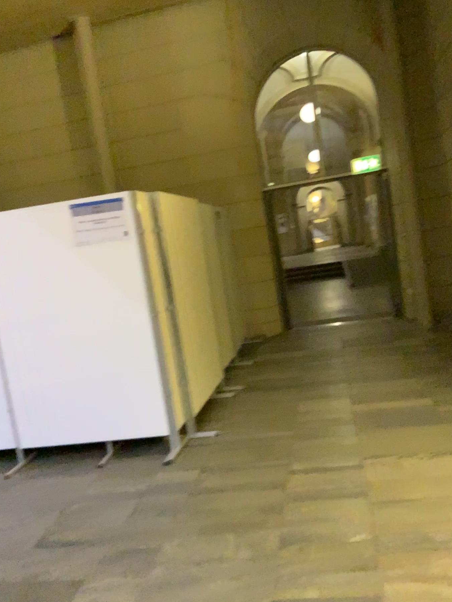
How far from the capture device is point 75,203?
378 cm

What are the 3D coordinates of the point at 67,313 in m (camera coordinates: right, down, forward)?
(-1.17, 0.09, 3.95)

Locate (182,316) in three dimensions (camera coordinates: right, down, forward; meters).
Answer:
(-0.35, 0.12, 4.36)

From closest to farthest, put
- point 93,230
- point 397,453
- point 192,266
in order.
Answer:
point 397,453 → point 93,230 → point 192,266

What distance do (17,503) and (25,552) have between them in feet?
2.19

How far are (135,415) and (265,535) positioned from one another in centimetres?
162

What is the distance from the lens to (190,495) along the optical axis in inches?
126

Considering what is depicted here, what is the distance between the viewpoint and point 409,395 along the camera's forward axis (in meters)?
4.31

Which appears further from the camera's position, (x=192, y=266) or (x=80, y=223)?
(x=192, y=266)

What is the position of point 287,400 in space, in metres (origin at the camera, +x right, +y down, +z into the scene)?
(0.54, 0.88, 4.68)

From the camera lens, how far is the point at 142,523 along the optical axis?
297 cm

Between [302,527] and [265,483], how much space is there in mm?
564

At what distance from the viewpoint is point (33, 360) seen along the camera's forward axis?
405 centimetres

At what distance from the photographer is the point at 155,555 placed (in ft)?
8.67

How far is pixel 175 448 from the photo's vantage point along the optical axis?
388 centimetres

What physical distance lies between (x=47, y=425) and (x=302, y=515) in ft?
7.27

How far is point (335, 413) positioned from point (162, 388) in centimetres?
136

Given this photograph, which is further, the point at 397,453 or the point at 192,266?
the point at 192,266

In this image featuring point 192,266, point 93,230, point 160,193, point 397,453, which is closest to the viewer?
point 397,453

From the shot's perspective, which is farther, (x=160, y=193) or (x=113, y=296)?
(x=160, y=193)

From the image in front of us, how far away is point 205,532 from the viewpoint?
9.08 feet

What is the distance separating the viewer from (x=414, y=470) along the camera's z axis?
10.0 ft

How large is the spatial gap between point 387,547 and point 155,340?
2.12 m
